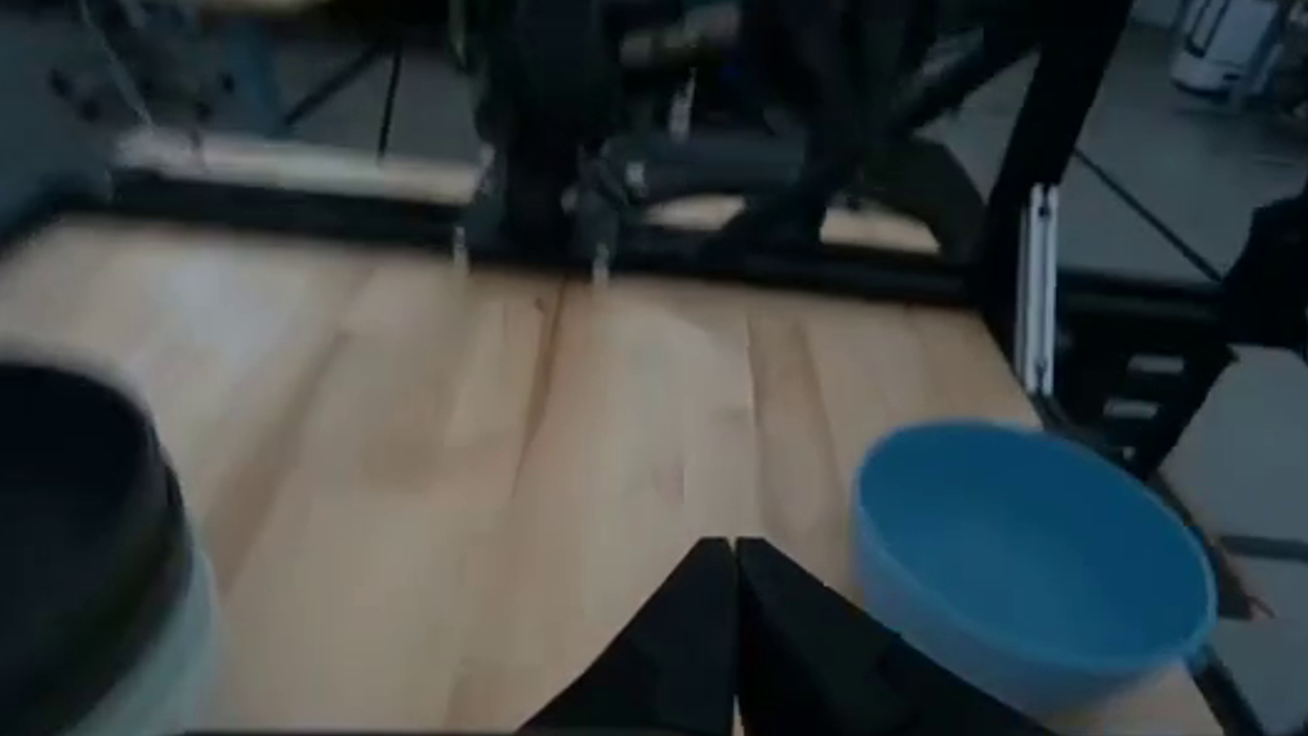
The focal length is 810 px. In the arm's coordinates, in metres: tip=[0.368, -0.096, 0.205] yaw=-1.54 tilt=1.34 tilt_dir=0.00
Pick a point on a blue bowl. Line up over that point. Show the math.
Blue bowl: pixel (1032, 572)
Spot straight below the gripper: below the image
Error right in the image: about 0.194 m
Error up in the image: about 0.220 m
Image right, in the arm's axes = (cos(yaw), sin(yaw)) = (cos(-1.54), sin(-1.54)) = (0.031, -1.000)
Image up, in the arm's axes = (-sin(yaw), cos(yaw)) = (1.000, 0.031)
Move = error right * image right + error up * image up = 0.194 * (0.031, -1.000) + 0.220 * (1.000, 0.031) = (0.226, -0.187) m
Target = tip + move = (0.368, -0.096) + (0.226, -0.187) = (0.594, -0.283) m
Length of the move = sqrt(0.226^2 + (-0.187)^2) = 0.293 m
Lined up before the move (within 0.02 m)? 0.293 >= 0.02, so no
